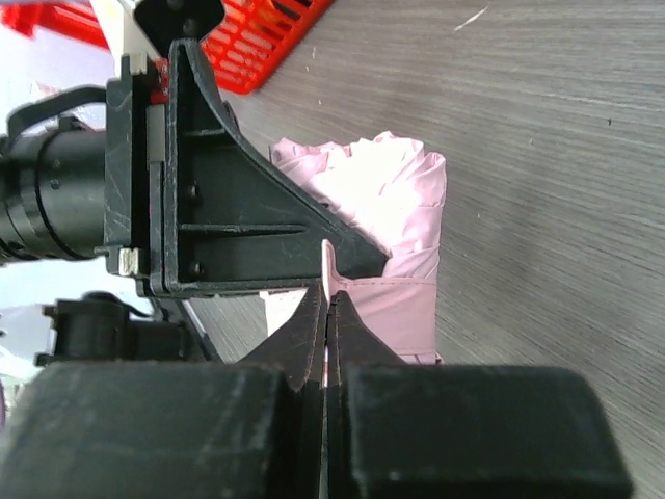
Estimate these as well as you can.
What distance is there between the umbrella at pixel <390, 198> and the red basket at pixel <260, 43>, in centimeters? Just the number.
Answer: 34.9
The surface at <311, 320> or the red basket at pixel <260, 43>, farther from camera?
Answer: red basket at pixel <260, 43>
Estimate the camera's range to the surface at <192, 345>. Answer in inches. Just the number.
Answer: 18.5
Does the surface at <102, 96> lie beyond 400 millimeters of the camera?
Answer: no
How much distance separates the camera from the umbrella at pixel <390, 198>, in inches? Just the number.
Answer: 6.4
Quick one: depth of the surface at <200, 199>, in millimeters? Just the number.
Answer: 160
